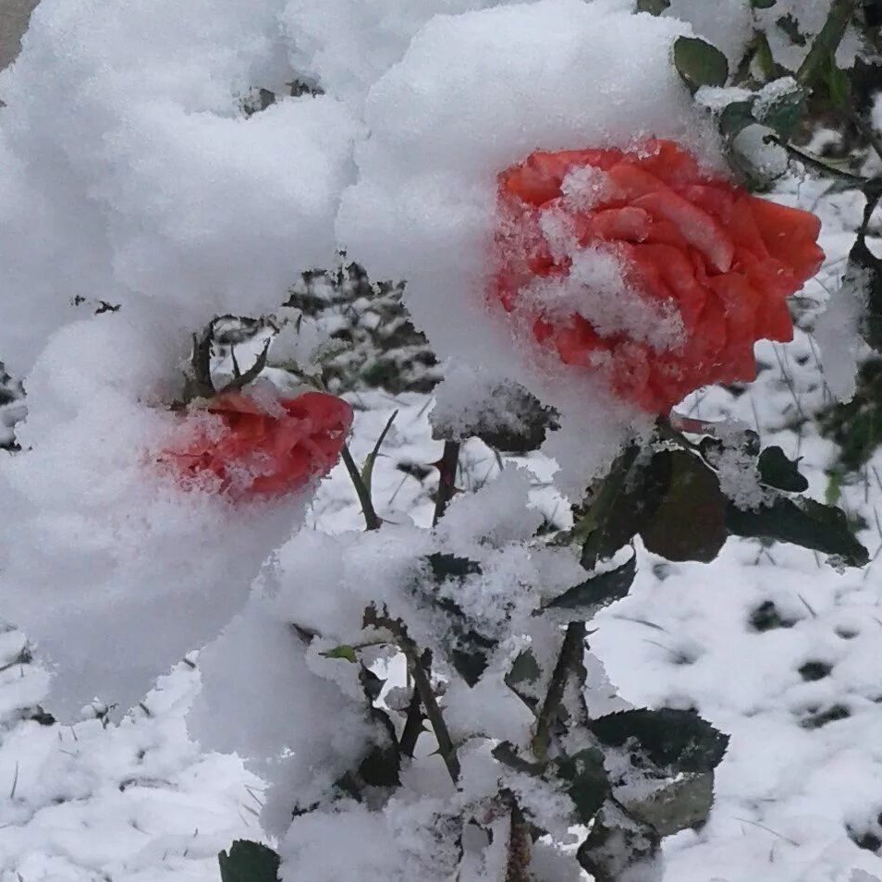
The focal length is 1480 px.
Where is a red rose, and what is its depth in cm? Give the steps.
Position in the image: (646, 268)
Edges: (499, 231), (784, 303)
Size in the image = √((784 - 499)² + (303 - 231)²) = 294 px
Physical size ≈ 7.0 cm
Distance = focal length · physical size / size in the image = 1480 · 7.0 / 294 = 35.2 cm
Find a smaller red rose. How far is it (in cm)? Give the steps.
Position in the image: (260, 443)
Edges: (159, 459), (348, 431)
Size in the image = √((348 - 159)² + (459 - 431)²) = 191 px
Physical size ≈ 5.4 cm
Distance = focal length · physical size / size in the image = 1480 · 5.4 / 191 = 41.8 cm
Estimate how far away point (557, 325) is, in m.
0.36
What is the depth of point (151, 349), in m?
0.44
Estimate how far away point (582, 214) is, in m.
0.35
